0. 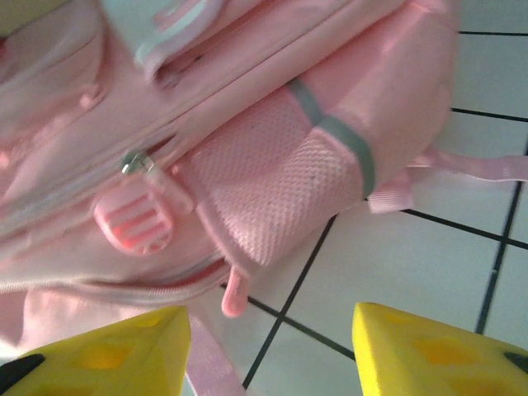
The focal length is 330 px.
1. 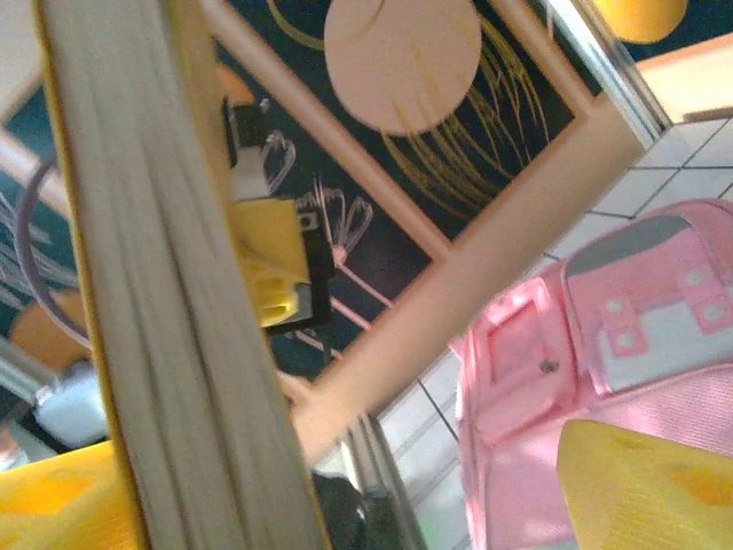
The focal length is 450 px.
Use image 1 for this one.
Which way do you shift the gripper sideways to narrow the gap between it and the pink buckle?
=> Right.
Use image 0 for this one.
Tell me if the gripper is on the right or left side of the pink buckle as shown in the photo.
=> Right.
